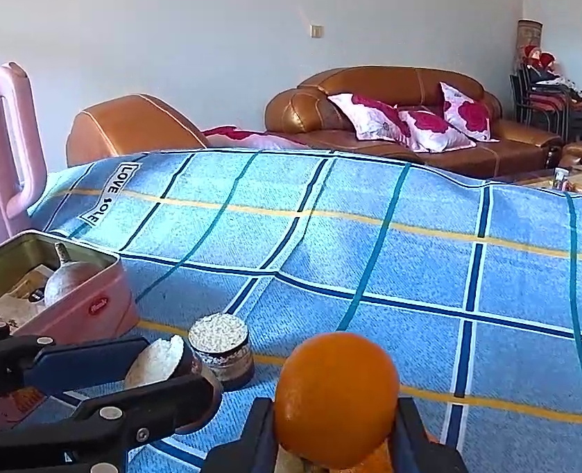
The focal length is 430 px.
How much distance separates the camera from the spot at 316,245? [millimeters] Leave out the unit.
344
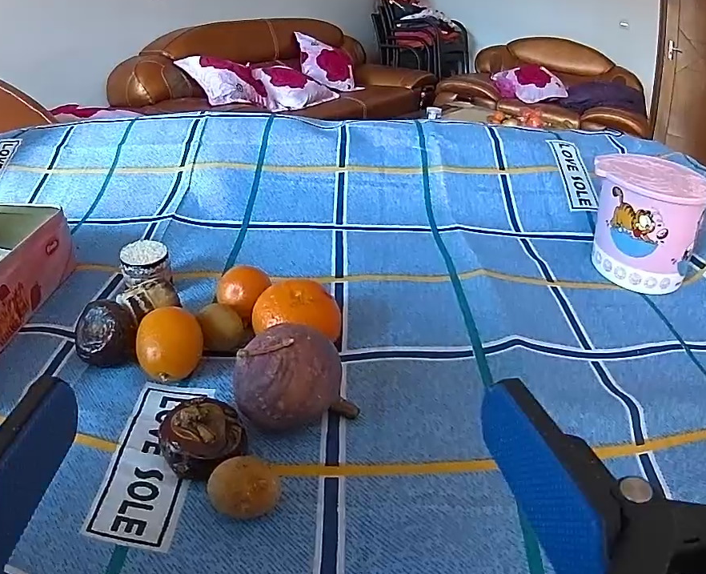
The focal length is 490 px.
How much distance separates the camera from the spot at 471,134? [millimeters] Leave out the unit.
474
